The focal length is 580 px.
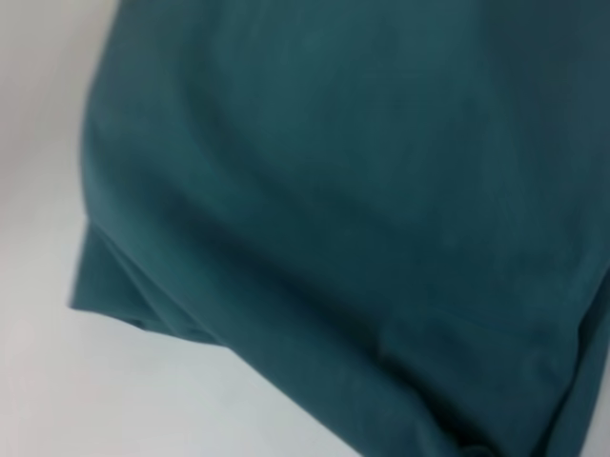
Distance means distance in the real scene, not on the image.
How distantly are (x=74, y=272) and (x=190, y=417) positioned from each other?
11.2 centimetres

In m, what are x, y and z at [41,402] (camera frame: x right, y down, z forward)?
(-0.145, 0.093, 0.315)

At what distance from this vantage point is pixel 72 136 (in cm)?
34.7

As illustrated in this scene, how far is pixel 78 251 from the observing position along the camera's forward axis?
327 millimetres

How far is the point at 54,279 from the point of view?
1.084ft

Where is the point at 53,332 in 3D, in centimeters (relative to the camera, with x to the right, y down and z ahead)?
(-14.2, 5.7, 32.2)

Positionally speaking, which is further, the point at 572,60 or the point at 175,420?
the point at 175,420

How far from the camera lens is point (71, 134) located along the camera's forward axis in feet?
1.140

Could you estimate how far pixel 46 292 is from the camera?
0.331 m

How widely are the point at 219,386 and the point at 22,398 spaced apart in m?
0.131

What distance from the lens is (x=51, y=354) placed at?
12.55 inches

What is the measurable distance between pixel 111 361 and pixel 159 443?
52mm

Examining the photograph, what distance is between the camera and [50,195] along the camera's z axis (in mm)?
346

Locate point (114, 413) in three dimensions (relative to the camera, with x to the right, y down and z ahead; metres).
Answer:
(-0.098, 0.092, 0.291)

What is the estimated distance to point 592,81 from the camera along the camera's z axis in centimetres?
22.2

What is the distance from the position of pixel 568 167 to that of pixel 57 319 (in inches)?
10.58

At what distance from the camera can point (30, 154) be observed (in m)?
0.363

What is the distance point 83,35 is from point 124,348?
199 millimetres

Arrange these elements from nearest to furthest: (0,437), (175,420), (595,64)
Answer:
(595,64)
(175,420)
(0,437)

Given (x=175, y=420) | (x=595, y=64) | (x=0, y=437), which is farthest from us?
(x=0, y=437)

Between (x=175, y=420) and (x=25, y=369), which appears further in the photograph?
(x=25, y=369)

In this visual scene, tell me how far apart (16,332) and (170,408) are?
0.121 m

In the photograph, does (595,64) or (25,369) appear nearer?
(595,64)
